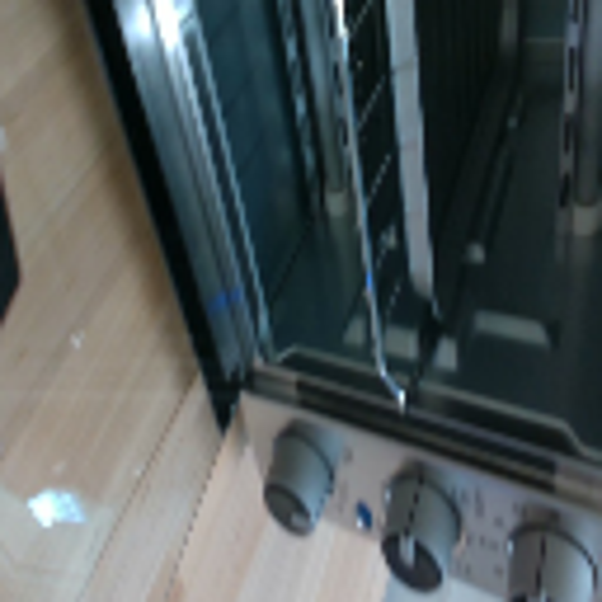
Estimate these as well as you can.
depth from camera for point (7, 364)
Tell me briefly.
I'd estimate 20.3 cm.
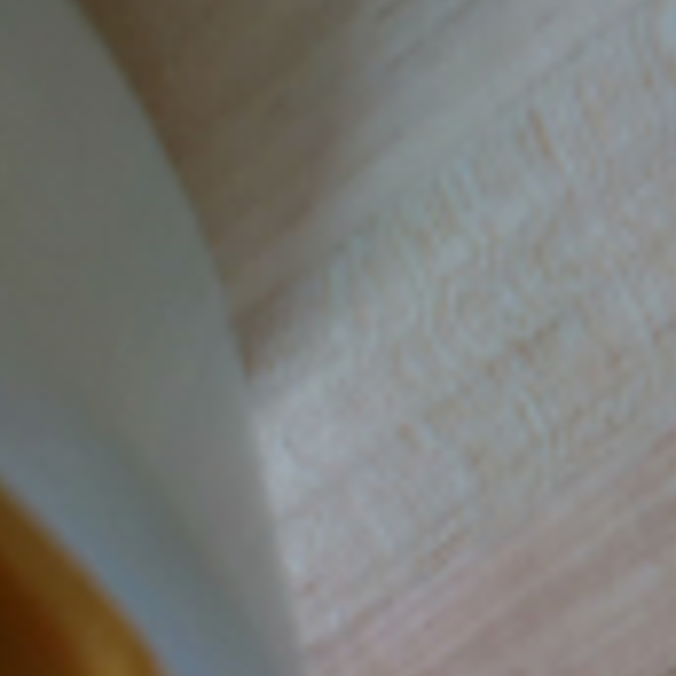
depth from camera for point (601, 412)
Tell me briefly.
I'd estimate 10.2 cm.
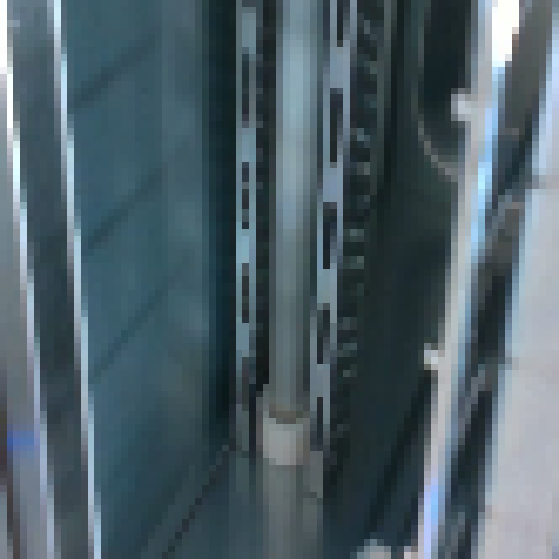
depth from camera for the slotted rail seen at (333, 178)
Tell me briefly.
I'd estimate 22.3 cm.
